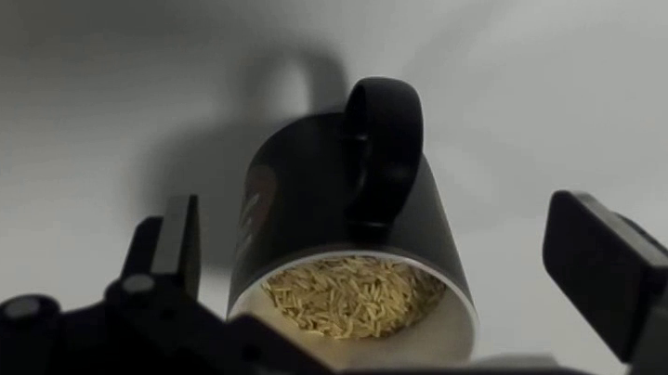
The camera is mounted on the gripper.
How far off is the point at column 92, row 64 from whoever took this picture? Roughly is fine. The range from the camera to the point at column 92, row 64 is 10 in.
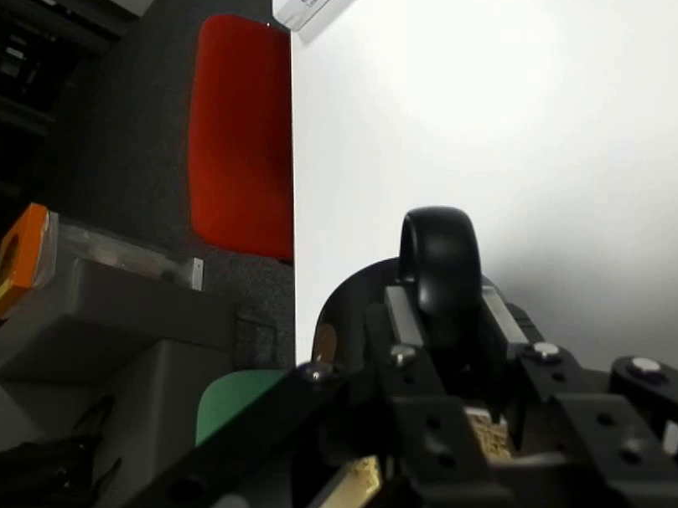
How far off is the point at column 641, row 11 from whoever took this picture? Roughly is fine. The range from the camera to the point at column 641, row 11 is 15 in.
